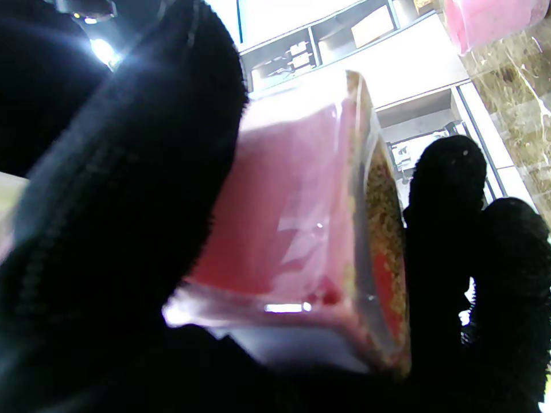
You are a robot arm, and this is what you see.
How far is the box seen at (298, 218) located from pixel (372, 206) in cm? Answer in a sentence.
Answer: My estimate is 2.2 cm.
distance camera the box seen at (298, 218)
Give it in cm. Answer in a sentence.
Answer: I'd estimate 7.6 cm.
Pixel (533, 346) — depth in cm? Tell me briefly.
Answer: Around 8.7 cm.
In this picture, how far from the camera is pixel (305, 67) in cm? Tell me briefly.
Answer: Close to 97.1 cm.
